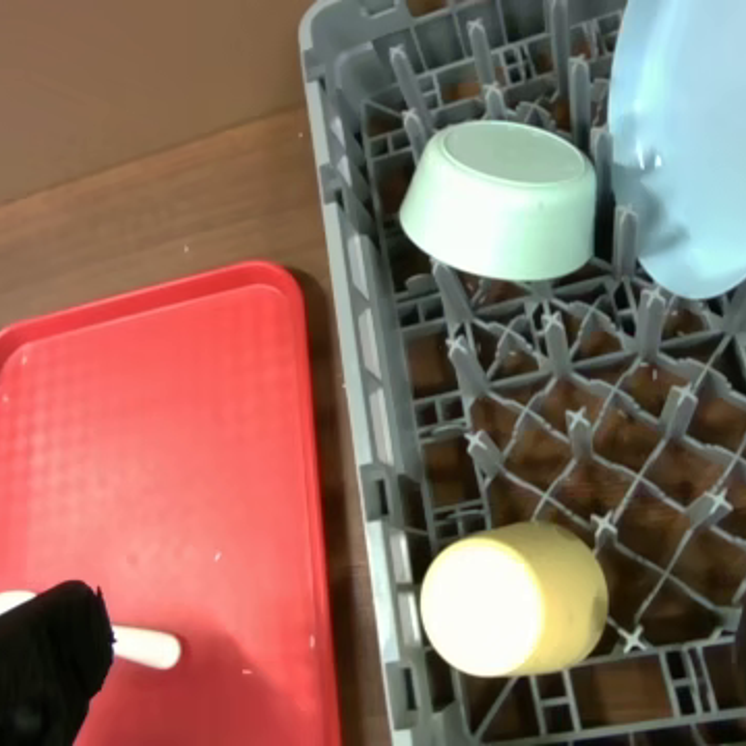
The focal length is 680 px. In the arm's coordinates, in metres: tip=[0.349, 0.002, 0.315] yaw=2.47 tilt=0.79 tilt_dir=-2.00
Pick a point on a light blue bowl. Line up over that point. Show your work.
Light blue bowl: at (730, 65)
Going straight down, the gripper lands at: (531, 608)
Offset right in the image ≈ 0.110 m
Offset up in the image ≈ 0.256 m
Image right, in the arm's axes = (cos(yaw), sin(yaw)) = (cos(2.47), sin(2.47)) = (-0.783, 0.622)
Image up, in the arm's axes = (-sin(yaw), cos(yaw)) = (-0.622, -0.783)
Move = offset right · image right + offset up · image up = 0.110 · (-0.783, 0.622) + 0.256 · (-0.622, -0.783) = (-0.245, -0.132) m
Goal = tip + move = (0.349, 0.002) + (-0.245, -0.132) = (0.104, -0.130) m
Distance to move = √((-0.245)² + (-0.132)²) = 0.278 m
Lined up to begin with (within 0.02 m)? 0.278 ≥ 0.02, so no
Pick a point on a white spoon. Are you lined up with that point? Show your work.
White spoon: at (146, 645)
Going straight down, the gripper lands at: (531, 608)
Offset right in the image ≈ -0.263 m
Offset up in the image ≈ -0.028 m
Image right, in the arm's axes = (cos(yaw), sin(yaw)) = (cos(2.47), sin(2.47)) = (-0.783, 0.622)
Image up, in the arm's axes = (-sin(yaw), cos(yaw)) = (-0.622, -0.783)
Move = offset right · image right + offset up · image up = -0.263 · (-0.783, 0.622) + (-0.028) · (-0.622, -0.783) = (0.223, -0.142) m
Goal = tip + move = (0.349, 0.002) + (0.223, -0.142) = (0.572, -0.140) m
Distance to move = √(0.223² + (-0.142)²) = 0.264 m
Lined up (within 0.02 m)? 0.264 ≥ 0.02, so no
